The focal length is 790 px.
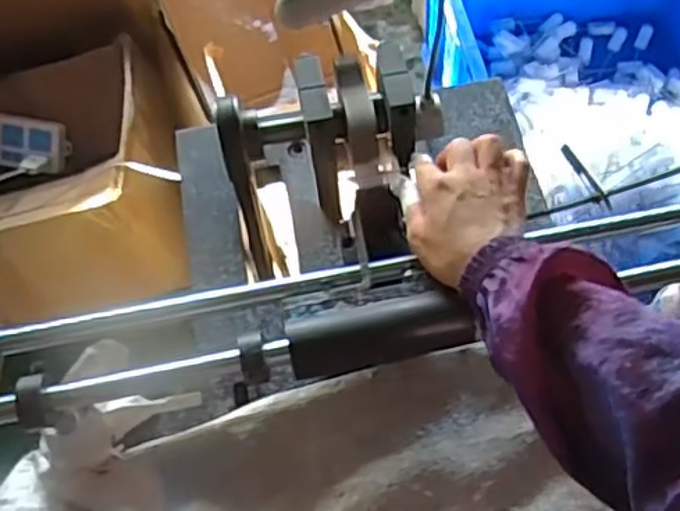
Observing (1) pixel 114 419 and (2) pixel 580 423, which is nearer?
(2) pixel 580 423

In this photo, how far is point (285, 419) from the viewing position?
1.911ft

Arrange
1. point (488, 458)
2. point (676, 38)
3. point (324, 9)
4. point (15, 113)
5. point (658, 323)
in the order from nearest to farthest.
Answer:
point (658, 323), point (324, 9), point (488, 458), point (676, 38), point (15, 113)

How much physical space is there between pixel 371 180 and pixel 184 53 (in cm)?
71.4

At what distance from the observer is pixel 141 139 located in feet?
3.890

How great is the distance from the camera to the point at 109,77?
1.263 meters

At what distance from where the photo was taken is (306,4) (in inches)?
18.33

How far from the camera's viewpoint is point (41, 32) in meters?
1.334

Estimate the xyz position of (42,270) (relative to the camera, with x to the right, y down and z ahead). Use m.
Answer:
(-0.430, 0.022, 1.200)

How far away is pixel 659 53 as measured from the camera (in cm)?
112.5

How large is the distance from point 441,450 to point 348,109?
0.866 ft

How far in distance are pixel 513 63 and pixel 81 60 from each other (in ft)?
2.190

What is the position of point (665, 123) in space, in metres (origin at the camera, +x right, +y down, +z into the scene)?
(0.442, -0.179, 1.024)

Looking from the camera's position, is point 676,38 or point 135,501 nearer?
point 135,501

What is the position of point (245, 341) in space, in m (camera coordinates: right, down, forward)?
(-0.060, 0.055, 0.516)

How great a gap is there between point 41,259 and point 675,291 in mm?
919

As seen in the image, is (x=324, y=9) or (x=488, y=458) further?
(x=488, y=458)

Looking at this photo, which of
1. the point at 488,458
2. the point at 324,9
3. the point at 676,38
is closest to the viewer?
the point at 324,9

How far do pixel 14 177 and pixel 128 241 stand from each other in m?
0.239

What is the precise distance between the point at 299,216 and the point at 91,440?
237 mm

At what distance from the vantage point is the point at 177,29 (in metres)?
1.242

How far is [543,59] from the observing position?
3.671 ft

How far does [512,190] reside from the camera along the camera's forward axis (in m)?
0.522
